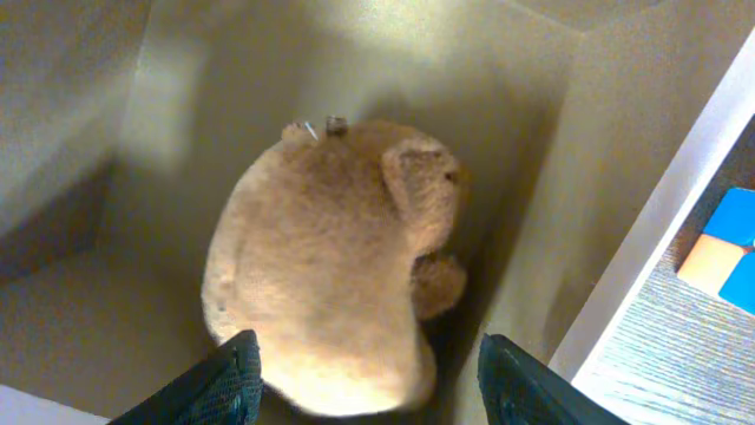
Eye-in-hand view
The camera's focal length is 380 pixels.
Packing a shelf left to right in the order shown in the photo, does the tan plush toy at x=328, y=273 go in before or after the multicoloured cube at x=716, y=269?
[1] after [2] before
[2]

Would cropping away the left half of this picture keep the multicoloured cube at x=716, y=269 in view?
[1] yes [2] no
[1]

